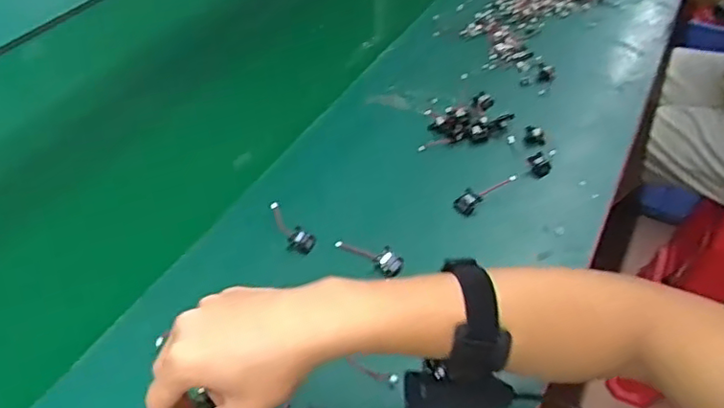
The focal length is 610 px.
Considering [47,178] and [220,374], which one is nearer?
[220,374]

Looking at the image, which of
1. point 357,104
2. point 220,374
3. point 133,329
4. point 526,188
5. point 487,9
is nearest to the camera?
point 220,374

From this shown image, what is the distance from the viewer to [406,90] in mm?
774

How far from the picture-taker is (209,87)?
82.0 centimetres

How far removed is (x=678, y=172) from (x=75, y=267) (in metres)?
1.431

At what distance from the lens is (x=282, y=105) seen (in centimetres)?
78.3

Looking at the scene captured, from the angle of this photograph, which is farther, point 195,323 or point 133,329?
point 133,329

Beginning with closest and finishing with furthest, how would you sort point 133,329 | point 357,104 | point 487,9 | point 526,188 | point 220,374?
point 220,374
point 133,329
point 526,188
point 357,104
point 487,9

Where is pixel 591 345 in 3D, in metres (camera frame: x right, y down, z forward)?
(0.147, 0.091, 0.389)

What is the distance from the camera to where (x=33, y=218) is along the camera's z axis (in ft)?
2.555

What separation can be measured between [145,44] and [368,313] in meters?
0.709

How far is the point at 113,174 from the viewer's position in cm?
79.3

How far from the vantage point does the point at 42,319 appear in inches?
30.41

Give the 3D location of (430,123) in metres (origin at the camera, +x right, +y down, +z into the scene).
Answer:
(0.080, -0.094, 0.708)

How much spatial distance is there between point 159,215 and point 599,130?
0.550m

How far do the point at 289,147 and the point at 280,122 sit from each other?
0.040 m

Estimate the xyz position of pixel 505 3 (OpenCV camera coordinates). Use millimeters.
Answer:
(218, -305, 923)

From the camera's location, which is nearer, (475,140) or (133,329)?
(133,329)

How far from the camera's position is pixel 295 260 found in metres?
0.573

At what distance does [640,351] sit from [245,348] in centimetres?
23.1

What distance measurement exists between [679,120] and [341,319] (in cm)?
134.3

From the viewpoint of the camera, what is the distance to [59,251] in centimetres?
78.2

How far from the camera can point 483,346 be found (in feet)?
1.195
